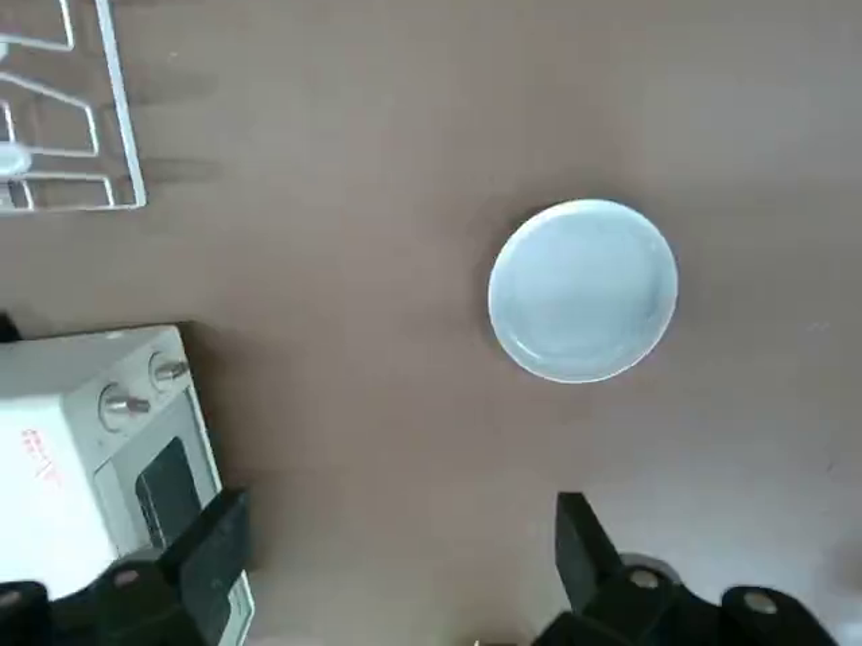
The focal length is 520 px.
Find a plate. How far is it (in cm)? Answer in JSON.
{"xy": [585, 281], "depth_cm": 52.4}
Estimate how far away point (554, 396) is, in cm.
56.7
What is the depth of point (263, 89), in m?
0.478
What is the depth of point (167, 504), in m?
0.468
